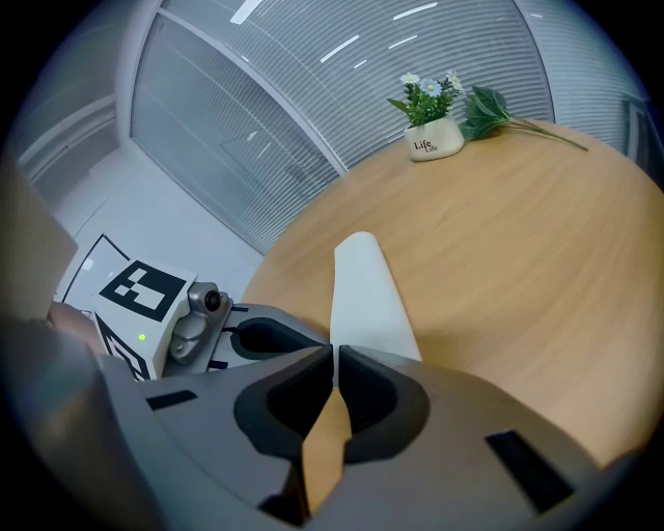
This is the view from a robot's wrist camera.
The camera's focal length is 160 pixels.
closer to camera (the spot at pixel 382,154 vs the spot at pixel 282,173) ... spot at pixel 382,154
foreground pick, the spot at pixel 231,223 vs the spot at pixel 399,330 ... spot at pixel 399,330
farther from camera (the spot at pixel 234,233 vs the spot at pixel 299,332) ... spot at pixel 234,233
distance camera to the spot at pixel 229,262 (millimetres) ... 1266
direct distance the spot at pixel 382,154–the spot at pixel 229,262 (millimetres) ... 1412
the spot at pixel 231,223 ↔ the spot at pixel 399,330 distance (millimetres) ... 1528
